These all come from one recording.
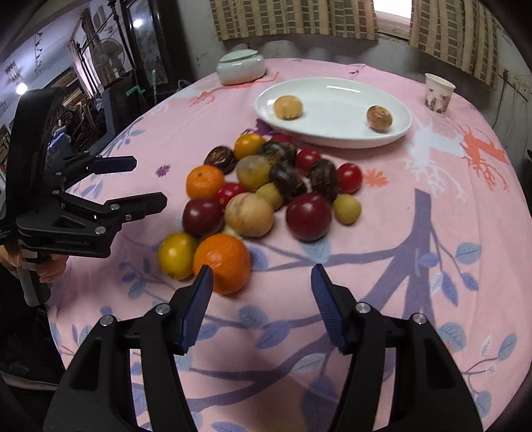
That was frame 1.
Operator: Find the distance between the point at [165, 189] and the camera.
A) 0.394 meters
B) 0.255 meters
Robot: B)
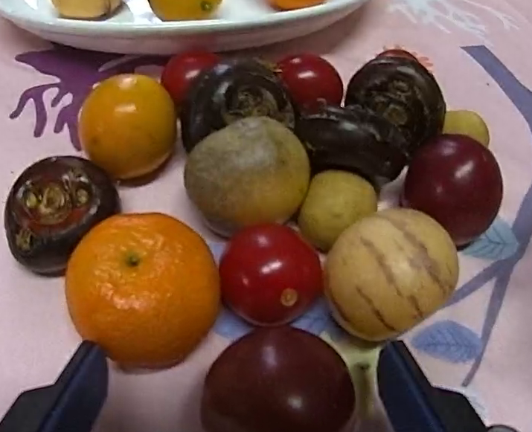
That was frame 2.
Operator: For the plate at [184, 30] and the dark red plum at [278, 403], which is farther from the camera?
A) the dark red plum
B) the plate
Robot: B)
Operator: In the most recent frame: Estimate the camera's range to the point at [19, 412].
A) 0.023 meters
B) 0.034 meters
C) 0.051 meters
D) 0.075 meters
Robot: D)
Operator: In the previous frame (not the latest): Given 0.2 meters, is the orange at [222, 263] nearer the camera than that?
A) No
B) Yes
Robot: B)
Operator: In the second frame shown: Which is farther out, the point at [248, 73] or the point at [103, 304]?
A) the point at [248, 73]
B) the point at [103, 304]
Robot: A)
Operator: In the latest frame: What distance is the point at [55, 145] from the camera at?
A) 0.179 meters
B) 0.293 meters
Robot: A)
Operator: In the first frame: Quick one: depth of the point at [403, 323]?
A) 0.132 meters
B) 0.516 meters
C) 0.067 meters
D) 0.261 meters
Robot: C)
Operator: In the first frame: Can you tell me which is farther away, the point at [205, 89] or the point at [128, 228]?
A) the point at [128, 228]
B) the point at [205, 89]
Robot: B)
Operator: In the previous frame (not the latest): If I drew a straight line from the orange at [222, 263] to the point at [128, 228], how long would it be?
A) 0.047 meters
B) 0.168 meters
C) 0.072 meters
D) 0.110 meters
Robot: B)
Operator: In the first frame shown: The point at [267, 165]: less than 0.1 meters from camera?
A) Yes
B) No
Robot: B)
